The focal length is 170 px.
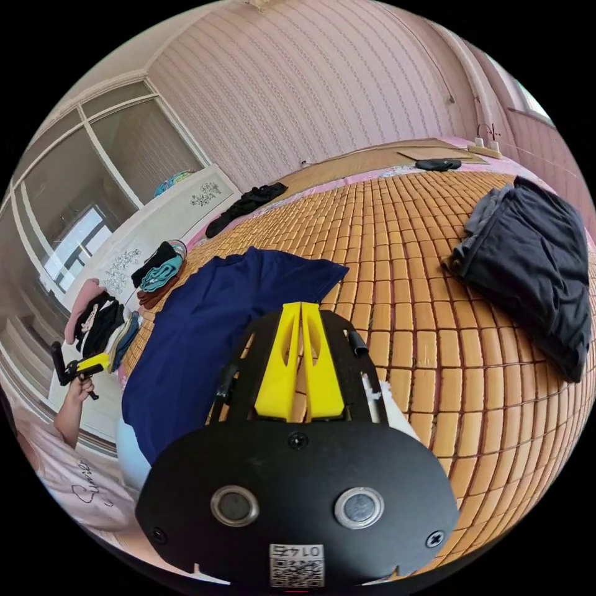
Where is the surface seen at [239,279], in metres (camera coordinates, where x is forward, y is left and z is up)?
(0.396, 0.137, 0.056)

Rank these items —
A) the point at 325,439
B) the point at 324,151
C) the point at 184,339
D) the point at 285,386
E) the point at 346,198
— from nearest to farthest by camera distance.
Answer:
the point at 325,439 < the point at 285,386 < the point at 184,339 < the point at 346,198 < the point at 324,151

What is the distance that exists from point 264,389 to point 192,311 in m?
0.424

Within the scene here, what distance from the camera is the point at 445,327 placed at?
5.61 inches

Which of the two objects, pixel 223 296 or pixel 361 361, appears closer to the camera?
pixel 361 361

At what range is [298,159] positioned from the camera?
1.292 meters

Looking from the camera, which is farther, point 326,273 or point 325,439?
point 326,273

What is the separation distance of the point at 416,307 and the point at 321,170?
1.083 meters

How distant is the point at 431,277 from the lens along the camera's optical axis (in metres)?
0.185

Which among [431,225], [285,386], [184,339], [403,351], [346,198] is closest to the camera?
[285,386]

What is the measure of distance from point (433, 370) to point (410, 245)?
7.59 inches

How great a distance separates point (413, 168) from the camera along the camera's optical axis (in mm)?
412

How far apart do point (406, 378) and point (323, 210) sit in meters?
0.461

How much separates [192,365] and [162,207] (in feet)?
4.897

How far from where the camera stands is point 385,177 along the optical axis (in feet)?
1.426

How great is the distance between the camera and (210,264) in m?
0.523

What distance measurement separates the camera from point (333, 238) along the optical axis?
1.081 ft

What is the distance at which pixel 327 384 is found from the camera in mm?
66

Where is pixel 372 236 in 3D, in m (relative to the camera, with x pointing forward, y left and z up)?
(0.285, -0.135, 0.120)

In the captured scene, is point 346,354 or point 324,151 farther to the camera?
point 324,151

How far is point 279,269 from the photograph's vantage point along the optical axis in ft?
1.120

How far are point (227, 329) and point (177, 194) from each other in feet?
5.260

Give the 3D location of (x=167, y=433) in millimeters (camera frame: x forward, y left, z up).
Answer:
(195, 221, -220)
